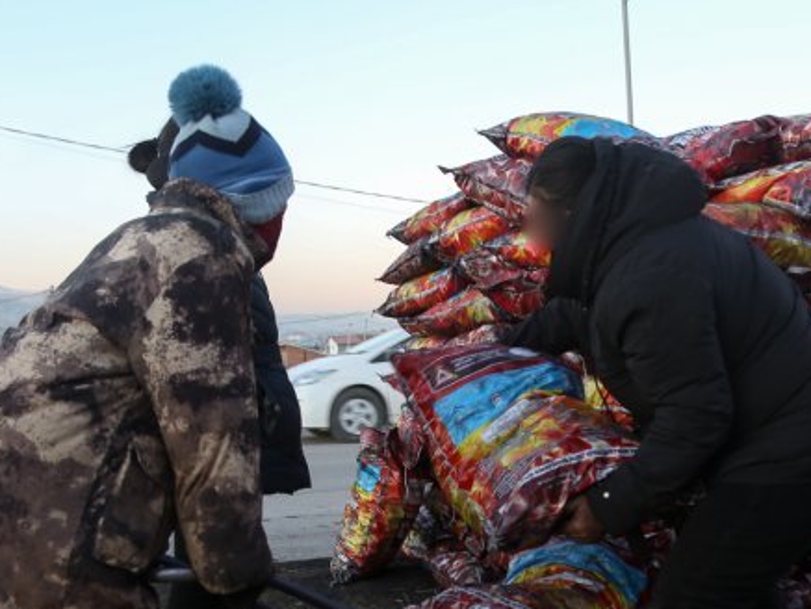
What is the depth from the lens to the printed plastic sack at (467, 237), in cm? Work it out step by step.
Edges: (435, 250), (502, 217)
True size across the view ≈ 34.0 cm
Size in the image = √((502 − 435)² + (250 − 217)²) = 75 px
Focal length ≈ 1100 px
Distance from the camera = focal length × true size ÷ size in the image = 1100 × 34.0 ÷ 75 = 498.7 cm
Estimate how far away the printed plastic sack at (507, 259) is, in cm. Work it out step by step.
Edges: (455, 263), (549, 258)
True size across the view ≈ 38.4 cm
Size in the image = √((549 − 455)² + (263 − 258)²) = 94 px
Distance from the camera = focal length × true size ÷ size in the image = 1100 × 38.4 ÷ 94 = 449.4 cm
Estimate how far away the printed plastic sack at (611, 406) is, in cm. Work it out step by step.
Edges: (583, 378), (631, 431)
True size across the view ≈ 23.6 cm
Size in the image = √((631 − 583)² + (431 − 378)²) = 72 px
Distance from the camera = focal length × true size ÷ size in the image = 1100 × 23.6 ÷ 72 = 360.6 cm
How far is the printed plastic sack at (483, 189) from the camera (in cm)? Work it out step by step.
Edges: (441, 166), (531, 166)
True size across the view ≈ 37.8 cm
Size in the image = 531 − 441 = 90 px
Distance from the camera = focal length × true size ÷ size in the image = 1100 × 37.8 ÷ 90 = 462.0 cm
